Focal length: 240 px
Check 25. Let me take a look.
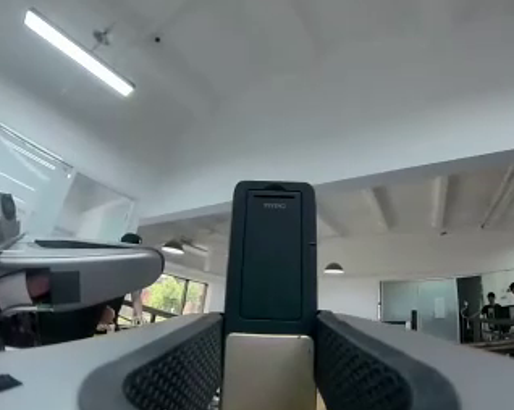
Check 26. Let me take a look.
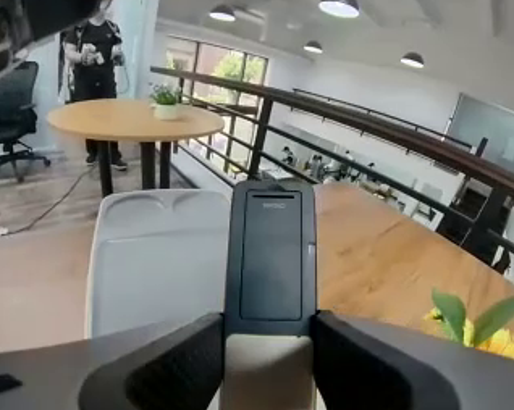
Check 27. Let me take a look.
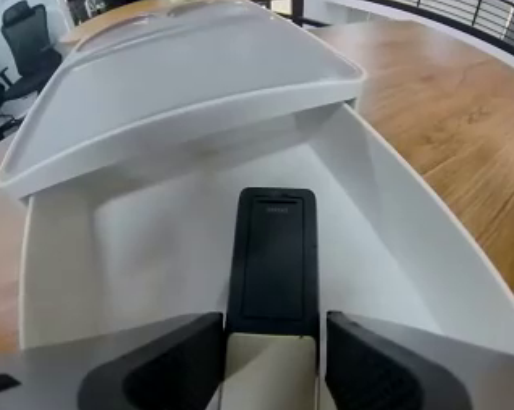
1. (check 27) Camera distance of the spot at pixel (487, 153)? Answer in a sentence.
I'd estimate 0.18 m.
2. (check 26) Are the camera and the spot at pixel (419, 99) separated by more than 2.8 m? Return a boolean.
True
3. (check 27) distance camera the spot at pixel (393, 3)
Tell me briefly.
Roughly 0.68 m.
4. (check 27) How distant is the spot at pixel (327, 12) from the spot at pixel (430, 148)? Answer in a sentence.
I get 6.93 m.
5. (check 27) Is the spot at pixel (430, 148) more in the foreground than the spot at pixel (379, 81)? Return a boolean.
True
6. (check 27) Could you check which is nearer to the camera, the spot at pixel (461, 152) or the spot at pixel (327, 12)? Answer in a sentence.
The spot at pixel (461, 152) is closer to the camera.
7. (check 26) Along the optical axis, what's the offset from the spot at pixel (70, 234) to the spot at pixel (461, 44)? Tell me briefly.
Something like 3.16 m.
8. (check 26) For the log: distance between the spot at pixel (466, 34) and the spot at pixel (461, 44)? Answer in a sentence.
I'd say 0.24 m.
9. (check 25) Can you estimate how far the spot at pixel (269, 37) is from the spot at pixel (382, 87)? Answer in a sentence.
My estimate is 1.28 m.
